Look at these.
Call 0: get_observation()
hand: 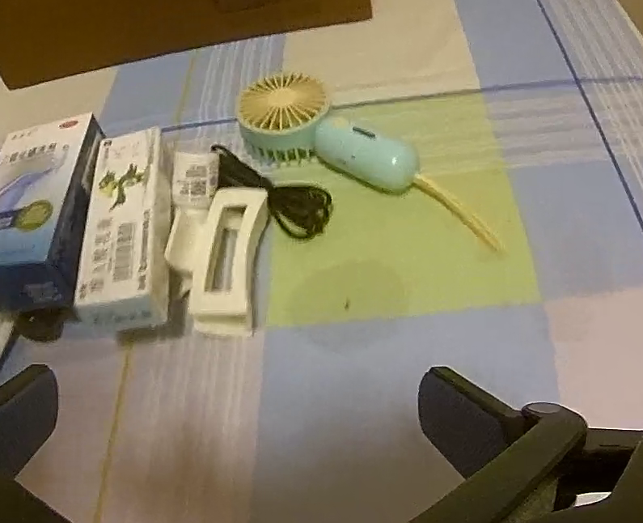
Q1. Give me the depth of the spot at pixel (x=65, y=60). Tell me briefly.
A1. Maybe 48.3 cm.

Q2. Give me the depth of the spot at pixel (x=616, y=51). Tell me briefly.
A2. About 42.5 cm from the camera.

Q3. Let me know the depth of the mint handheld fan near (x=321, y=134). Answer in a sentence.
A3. It's 37.5 cm away.

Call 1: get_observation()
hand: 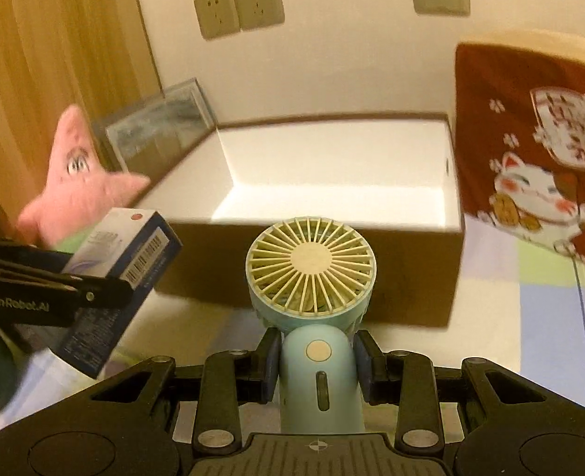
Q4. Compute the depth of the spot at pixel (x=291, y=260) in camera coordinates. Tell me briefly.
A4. Roughly 15.4 cm from the viewpoint.

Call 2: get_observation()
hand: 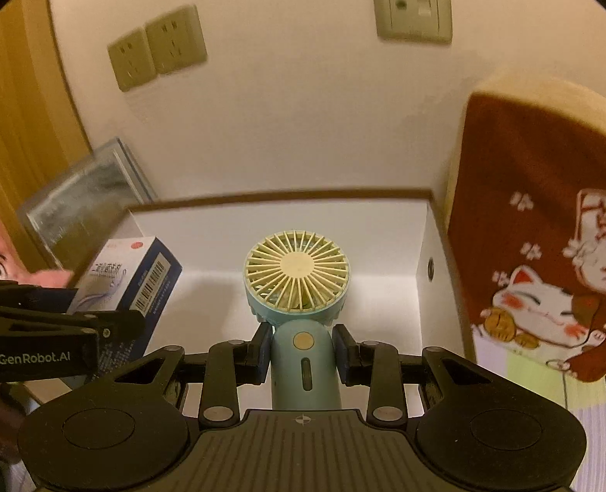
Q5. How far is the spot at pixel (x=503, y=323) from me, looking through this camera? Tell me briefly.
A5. Around 21.6 cm.

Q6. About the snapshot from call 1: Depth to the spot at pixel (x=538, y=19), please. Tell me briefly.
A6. Maybe 34.4 cm.

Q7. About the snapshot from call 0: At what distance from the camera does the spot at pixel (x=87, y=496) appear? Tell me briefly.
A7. Depth: 27.5 cm.

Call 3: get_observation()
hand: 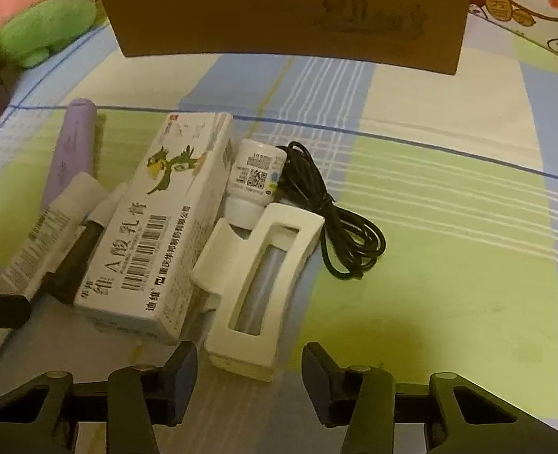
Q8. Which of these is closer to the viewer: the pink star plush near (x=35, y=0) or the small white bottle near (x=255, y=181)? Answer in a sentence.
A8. Pretty sure it's the small white bottle.

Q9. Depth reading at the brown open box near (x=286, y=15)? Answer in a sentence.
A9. The brown open box near (x=286, y=15) sits about 31.2 cm away.

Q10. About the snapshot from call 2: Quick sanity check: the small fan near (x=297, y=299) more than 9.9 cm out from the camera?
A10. Yes.

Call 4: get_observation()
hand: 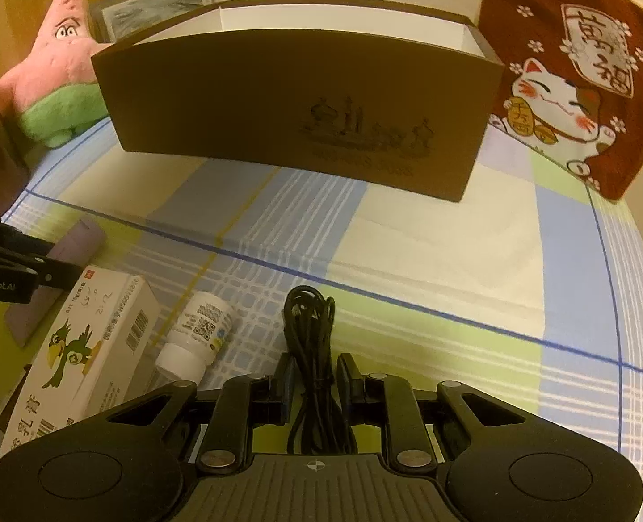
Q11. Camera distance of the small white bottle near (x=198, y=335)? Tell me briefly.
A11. 15.3 cm, roughly.

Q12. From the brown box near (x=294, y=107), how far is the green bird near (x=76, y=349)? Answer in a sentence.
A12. It comes to 20.6 cm.

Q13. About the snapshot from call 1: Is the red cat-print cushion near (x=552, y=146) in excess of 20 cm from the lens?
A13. Yes.

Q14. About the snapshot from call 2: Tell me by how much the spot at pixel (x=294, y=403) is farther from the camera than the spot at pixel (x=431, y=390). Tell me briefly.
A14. Approximately 3.2 cm.

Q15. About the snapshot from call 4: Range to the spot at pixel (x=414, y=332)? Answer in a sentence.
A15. It's about 18.2 cm away.

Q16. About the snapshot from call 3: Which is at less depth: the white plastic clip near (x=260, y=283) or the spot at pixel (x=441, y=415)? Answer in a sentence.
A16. The spot at pixel (x=441, y=415) sits closer.

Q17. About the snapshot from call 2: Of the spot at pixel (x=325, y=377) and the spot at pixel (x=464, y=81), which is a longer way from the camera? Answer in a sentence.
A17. The spot at pixel (x=464, y=81) is further away.

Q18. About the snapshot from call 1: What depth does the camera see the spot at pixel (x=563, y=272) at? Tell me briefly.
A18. 30.7 cm.

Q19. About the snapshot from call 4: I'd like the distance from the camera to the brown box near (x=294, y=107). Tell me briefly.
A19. 22.6 cm from the camera.

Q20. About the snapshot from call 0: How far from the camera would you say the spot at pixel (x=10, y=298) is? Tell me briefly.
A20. 29.9 cm.

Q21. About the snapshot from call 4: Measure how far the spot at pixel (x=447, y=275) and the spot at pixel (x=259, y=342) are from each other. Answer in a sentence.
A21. I get 12.5 cm.

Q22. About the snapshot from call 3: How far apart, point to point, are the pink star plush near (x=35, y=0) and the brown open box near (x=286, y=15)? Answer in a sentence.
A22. They're about 30.8 cm apart.

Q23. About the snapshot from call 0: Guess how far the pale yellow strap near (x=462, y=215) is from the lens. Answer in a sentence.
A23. I'd estimate 35.0 cm.

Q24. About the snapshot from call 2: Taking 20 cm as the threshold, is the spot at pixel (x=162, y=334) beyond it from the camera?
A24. Yes.

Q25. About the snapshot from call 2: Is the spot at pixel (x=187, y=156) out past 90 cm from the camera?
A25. No.

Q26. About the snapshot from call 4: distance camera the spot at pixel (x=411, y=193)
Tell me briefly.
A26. Roughly 25.5 cm.

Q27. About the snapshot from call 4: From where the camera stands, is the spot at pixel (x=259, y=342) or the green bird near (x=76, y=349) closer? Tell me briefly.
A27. Going with the green bird near (x=76, y=349).

